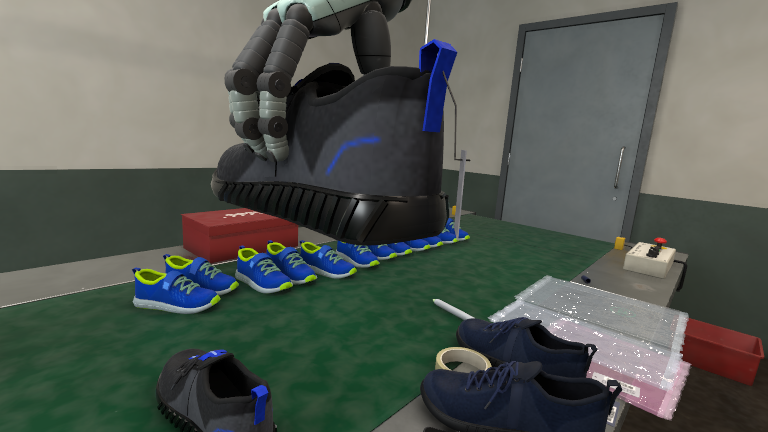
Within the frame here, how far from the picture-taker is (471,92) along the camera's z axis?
3.431m

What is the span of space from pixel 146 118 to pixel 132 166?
0.883ft

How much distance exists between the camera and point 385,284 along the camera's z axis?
3.462ft

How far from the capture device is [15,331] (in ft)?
2.313

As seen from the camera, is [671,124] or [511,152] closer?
[671,124]

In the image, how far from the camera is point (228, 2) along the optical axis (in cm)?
226.5

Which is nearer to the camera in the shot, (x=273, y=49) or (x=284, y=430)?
(x=273, y=49)

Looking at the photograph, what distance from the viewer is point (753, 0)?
7.230ft

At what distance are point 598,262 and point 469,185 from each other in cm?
218.6

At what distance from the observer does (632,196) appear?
104.54 inches

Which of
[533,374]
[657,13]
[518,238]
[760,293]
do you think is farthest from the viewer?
[657,13]

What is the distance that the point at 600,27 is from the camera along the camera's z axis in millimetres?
2690

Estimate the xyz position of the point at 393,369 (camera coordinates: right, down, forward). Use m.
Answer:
(0.017, 0.269, 0.669)

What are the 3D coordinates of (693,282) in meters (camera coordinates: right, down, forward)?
(2.039, 0.438, 2.518)

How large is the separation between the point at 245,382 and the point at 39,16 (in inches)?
81.99

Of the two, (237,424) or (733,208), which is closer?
(237,424)

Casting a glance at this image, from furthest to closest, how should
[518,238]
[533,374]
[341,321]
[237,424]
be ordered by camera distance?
[518,238]
[341,321]
[533,374]
[237,424]

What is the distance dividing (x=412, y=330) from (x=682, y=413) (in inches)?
69.44

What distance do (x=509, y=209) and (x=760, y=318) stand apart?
1.684 metres

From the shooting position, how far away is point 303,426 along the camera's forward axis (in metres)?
0.525

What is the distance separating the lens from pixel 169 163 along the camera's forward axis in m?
2.186

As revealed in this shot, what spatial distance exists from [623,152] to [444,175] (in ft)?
4.962

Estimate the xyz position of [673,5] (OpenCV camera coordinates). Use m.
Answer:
(1.821, -1.324, 2.403)
